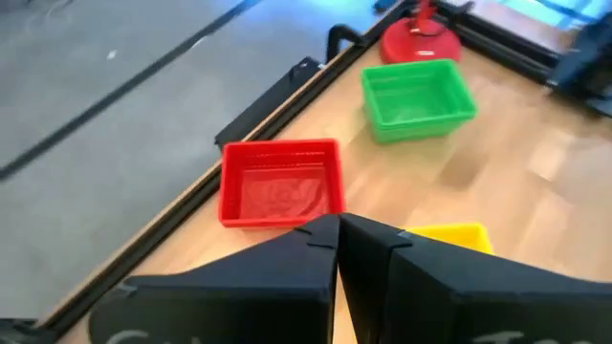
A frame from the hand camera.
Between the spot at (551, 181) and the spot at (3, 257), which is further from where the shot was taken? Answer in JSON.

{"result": "spot at (3, 257)"}

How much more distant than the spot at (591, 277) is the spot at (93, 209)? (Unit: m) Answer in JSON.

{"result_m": 0.867}

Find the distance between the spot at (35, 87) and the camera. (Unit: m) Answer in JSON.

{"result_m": 1.544}

